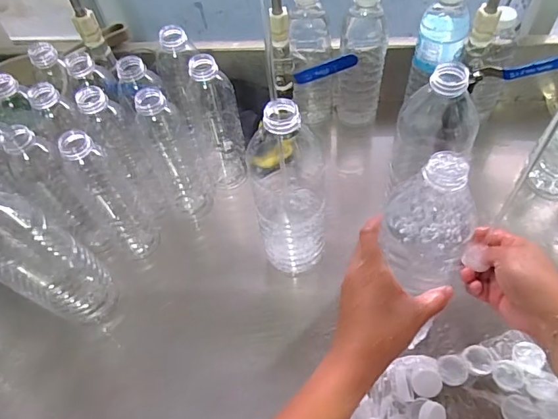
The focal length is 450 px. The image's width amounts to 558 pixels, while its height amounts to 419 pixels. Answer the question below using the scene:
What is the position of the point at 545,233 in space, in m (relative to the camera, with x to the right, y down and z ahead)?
(0.347, 0.031, 0.587)

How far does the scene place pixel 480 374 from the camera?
0.484 metres

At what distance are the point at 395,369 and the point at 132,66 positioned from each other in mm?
452

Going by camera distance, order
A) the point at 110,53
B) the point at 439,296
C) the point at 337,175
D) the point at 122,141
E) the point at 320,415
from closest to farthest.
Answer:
the point at 320,415 < the point at 439,296 < the point at 122,141 < the point at 110,53 < the point at 337,175

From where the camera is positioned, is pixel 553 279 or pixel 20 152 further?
pixel 20 152

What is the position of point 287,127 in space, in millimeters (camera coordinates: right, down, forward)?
(7, -70, 387)

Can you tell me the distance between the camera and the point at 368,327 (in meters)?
0.375

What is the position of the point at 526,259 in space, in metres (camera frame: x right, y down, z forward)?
(0.217, 0.044, 0.394)

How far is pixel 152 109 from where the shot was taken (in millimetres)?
490

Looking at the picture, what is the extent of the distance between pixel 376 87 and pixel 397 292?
14.39 inches

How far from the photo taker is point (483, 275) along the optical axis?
45.8 cm

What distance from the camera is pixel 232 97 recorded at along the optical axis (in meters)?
0.547

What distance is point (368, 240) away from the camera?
41.5 cm

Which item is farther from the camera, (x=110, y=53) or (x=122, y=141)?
(x=110, y=53)

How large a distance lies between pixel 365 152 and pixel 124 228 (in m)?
0.433

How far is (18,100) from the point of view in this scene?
1.778 ft

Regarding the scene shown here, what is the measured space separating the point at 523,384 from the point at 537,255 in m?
0.165

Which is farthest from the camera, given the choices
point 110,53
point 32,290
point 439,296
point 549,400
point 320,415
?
point 110,53

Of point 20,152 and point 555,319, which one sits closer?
point 555,319

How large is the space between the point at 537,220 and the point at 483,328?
17.4 cm

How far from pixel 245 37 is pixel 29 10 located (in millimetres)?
414

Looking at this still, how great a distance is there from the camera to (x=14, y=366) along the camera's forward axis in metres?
0.566

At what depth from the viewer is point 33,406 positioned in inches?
21.71
